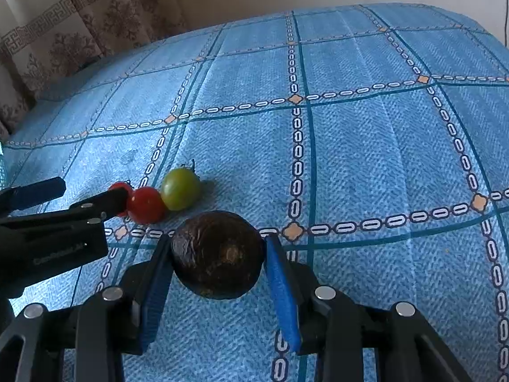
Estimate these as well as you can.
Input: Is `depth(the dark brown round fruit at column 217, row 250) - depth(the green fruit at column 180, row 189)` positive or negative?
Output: negative
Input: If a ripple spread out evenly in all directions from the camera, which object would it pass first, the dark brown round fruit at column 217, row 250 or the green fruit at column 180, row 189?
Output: the dark brown round fruit
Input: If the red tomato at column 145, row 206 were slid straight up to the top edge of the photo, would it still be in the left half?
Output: yes
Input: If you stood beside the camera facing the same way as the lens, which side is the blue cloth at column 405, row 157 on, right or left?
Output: right
